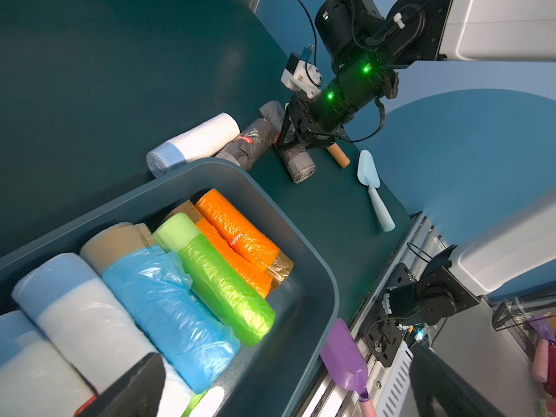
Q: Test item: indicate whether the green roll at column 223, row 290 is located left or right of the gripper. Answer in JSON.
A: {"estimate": "left"}
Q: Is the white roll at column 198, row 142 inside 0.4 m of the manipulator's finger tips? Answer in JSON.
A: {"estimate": true}
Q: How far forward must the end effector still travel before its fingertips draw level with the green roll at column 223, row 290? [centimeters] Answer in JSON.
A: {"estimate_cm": 13}
